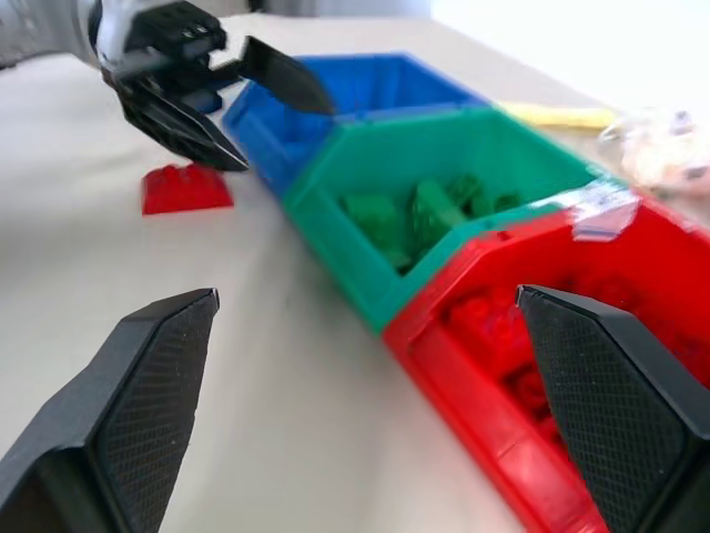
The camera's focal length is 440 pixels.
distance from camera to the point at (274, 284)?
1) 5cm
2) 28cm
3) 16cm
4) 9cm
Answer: 2)
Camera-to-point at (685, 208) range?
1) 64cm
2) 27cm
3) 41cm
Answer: 3)
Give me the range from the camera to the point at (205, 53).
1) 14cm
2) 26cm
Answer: 2)
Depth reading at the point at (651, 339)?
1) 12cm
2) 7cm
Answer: 2)
